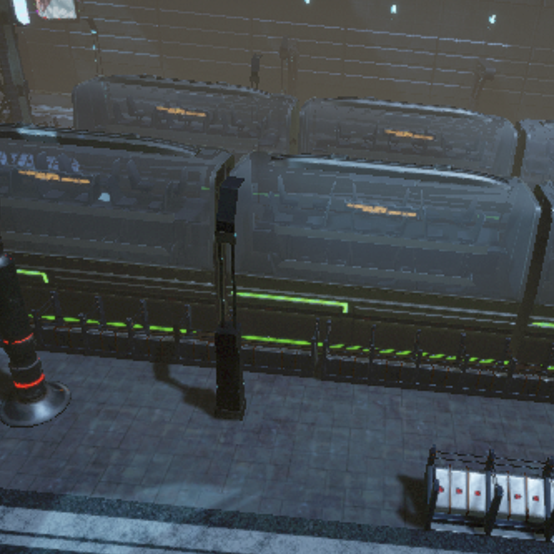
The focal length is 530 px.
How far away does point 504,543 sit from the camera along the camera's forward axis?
10.2 meters

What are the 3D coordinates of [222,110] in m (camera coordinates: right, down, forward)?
(-3.50, -11.39, 36.65)

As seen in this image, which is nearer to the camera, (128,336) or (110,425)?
(110,425)

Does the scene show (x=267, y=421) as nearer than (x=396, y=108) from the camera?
Yes

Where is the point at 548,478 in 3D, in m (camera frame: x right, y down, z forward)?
(5.57, 4.12, 10.39)

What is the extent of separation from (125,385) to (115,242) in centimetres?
397

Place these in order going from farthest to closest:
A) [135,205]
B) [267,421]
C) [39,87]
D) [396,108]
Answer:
[39,87]
[396,108]
[135,205]
[267,421]

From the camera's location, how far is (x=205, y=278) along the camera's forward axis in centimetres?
1500

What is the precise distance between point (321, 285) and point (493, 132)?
85.7ft

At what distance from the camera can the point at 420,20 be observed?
104ft

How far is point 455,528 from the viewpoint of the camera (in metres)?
10.5

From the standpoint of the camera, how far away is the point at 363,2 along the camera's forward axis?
31867mm

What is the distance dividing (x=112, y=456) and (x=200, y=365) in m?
3.16

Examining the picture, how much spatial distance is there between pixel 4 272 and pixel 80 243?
152 inches

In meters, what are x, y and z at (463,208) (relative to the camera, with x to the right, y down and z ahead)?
(7.16, -2.63, 19.37)

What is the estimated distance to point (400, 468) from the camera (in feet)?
38.5

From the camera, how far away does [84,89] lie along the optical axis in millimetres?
20935

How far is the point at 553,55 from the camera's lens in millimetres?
30808

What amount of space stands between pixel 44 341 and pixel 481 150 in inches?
607

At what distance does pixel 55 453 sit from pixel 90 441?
675mm

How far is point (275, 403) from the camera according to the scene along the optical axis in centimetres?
1352

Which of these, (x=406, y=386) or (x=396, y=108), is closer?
(x=406, y=386)

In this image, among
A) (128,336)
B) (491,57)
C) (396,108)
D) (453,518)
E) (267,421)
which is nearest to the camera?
(453,518)
